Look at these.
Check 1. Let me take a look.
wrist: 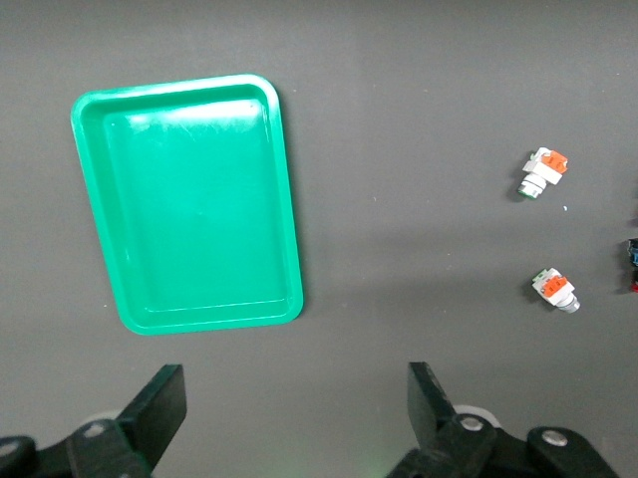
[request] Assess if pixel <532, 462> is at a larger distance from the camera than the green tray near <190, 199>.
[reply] Nope.
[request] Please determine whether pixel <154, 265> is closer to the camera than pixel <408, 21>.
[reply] Nope.
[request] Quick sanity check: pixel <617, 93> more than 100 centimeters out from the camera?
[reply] Nope.
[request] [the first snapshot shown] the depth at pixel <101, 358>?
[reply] 59.6 centimeters.
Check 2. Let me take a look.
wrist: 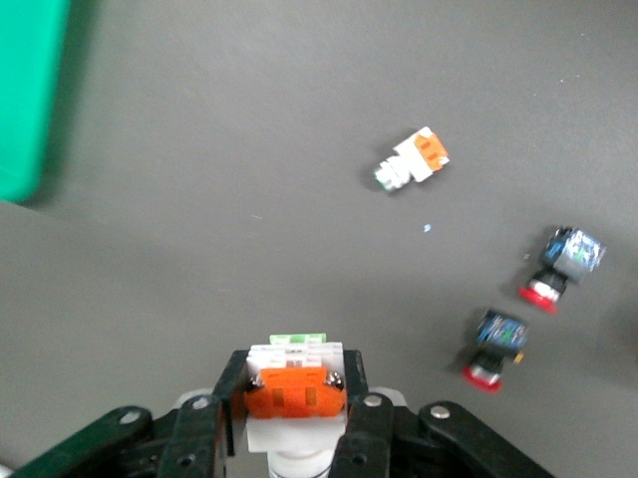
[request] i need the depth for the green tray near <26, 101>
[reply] 37.1 centimeters.
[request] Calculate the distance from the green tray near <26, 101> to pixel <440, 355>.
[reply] 48.7 centimeters.
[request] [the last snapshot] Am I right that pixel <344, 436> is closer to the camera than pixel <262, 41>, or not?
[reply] Yep.
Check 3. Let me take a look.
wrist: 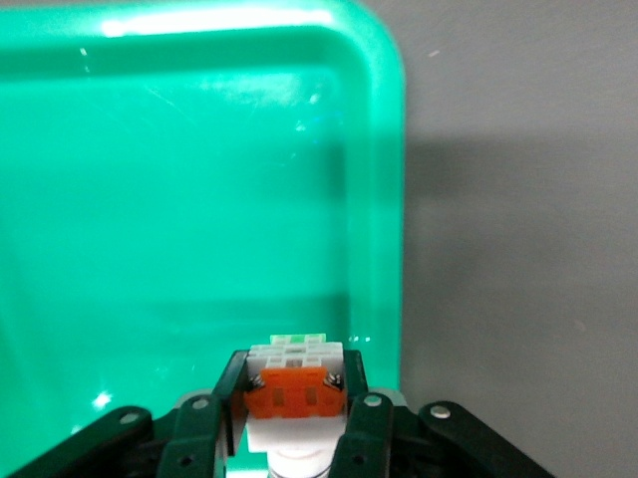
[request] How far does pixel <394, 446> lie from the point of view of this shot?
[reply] 10.4 centimeters.
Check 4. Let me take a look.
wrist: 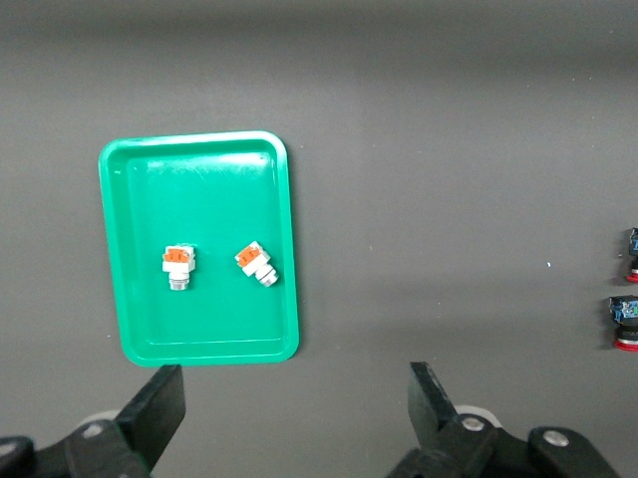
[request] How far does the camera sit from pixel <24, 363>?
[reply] 60.8 centimeters.
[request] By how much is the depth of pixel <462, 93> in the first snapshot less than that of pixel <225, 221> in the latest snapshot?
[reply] 7.5 centimeters.
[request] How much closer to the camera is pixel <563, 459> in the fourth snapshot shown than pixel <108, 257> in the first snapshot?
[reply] 43.5 centimeters.
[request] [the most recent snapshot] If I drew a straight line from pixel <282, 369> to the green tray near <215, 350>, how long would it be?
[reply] 10.6 centimeters.
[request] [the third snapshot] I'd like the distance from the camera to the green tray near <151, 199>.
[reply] 21.0 centimeters.
